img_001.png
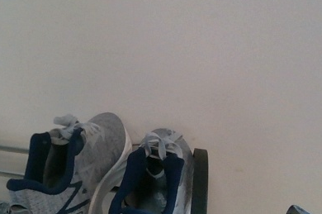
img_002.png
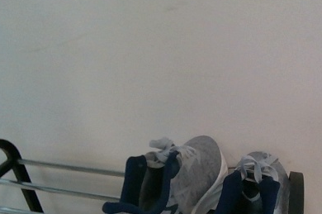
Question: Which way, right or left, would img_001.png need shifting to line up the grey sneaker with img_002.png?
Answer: Right

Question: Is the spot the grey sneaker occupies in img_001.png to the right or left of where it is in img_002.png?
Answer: Left

